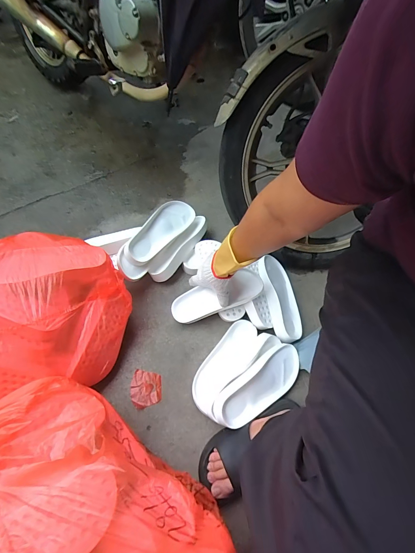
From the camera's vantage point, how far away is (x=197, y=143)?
115.4 cm

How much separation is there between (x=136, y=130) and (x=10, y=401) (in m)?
1.064

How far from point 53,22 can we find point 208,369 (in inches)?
47.34

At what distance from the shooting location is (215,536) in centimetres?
41.3

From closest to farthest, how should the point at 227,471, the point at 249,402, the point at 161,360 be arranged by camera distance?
the point at 227,471
the point at 249,402
the point at 161,360

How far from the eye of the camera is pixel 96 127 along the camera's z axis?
1.170m

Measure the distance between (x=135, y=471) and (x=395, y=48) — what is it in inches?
21.60

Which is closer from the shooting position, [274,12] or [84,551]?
[84,551]

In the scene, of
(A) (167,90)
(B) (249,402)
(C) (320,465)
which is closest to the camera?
(C) (320,465)

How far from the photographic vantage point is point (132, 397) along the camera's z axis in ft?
2.186

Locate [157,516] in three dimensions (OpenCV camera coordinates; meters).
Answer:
(-0.072, 0.349, 0.408)

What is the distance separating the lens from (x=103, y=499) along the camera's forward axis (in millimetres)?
406

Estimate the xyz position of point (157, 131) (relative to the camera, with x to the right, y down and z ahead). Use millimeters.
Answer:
(-208, -603, 1168)

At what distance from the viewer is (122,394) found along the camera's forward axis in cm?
66.8

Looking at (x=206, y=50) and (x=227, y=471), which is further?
(x=206, y=50)

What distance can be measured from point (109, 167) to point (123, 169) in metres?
0.061

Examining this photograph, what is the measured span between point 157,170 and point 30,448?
2.975 feet

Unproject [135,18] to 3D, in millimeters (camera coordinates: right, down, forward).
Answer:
(-180, -646, 705)

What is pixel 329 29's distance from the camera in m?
0.546

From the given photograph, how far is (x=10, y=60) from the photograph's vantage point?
4.577ft

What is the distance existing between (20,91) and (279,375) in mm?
1549

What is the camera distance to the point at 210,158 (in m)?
1.114

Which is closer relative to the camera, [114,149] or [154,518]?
[154,518]
